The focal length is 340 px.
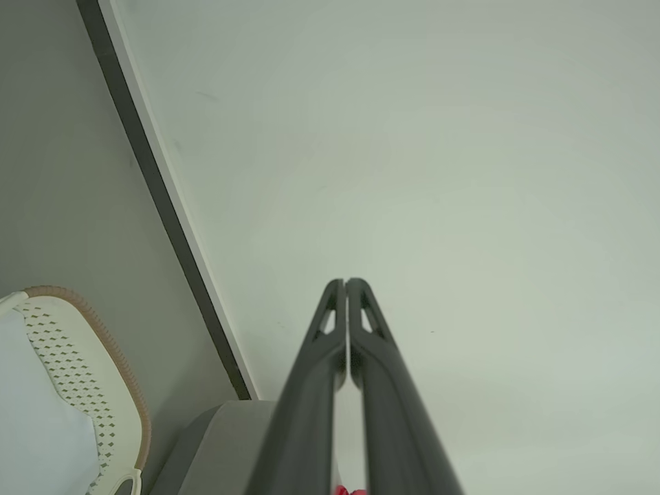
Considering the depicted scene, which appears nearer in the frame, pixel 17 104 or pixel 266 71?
pixel 17 104

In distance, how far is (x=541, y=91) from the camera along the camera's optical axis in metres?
0.58

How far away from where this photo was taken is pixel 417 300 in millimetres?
786

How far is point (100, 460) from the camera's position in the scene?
0.45 metres

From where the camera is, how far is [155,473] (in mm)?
640

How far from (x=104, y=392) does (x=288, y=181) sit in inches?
18.67

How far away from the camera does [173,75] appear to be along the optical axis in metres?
0.64

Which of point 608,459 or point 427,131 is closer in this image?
point 427,131

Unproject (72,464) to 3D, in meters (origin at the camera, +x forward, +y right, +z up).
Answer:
(0.426, -0.345, -0.290)

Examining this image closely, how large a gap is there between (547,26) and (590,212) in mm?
359

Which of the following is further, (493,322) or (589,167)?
(493,322)

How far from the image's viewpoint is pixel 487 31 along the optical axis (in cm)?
55.4

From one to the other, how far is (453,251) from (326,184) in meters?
0.31

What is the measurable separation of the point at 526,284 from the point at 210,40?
80.6 centimetres

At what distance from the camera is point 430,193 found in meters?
0.68

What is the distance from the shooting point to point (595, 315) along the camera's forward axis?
0.74m

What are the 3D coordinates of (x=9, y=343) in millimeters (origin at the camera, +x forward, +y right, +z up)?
(376, -370, -111)
